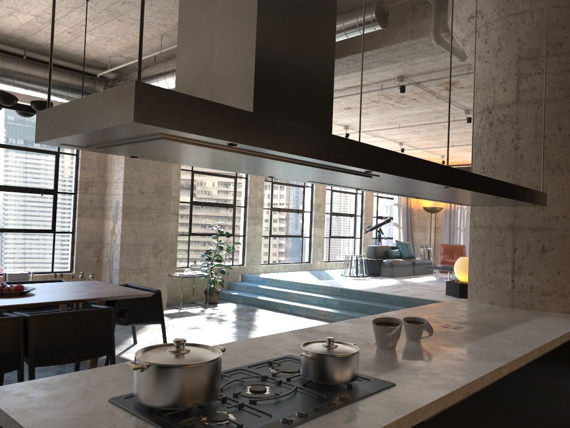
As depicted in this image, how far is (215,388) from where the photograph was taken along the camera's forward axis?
1.45 m

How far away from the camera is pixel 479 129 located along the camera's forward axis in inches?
161

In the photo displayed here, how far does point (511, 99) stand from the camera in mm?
3788

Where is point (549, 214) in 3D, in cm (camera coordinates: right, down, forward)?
(193, 0, 360)

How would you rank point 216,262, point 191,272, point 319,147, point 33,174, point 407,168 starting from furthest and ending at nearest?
point 216,262 > point 191,272 > point 33,174 > point 407,168 > point 319,147

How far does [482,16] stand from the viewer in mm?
3885

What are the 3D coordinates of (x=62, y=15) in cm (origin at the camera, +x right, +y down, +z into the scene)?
(-254, -226, 564)

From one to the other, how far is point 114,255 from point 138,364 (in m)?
6.96

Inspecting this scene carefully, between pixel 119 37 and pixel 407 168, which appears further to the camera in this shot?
pixel 119 37

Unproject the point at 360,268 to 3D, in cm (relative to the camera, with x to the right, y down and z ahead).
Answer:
(178, 128, 1156)

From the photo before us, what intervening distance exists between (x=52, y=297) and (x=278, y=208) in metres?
7.24

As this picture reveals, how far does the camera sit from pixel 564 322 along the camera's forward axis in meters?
3.15

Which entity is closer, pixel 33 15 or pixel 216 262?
pixel 33 15

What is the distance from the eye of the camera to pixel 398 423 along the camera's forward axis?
1.42 m

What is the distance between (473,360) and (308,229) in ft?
33.3

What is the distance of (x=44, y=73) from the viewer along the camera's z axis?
22.3 ft

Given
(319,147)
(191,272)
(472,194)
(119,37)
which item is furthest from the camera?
(191,272)

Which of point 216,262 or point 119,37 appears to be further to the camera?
point 216,262

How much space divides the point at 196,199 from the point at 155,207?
1.51 metres

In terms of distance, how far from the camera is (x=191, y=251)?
31.6 feet

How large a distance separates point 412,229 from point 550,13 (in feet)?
40.3

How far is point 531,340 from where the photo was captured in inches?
101

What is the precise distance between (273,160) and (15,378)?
4233 mm
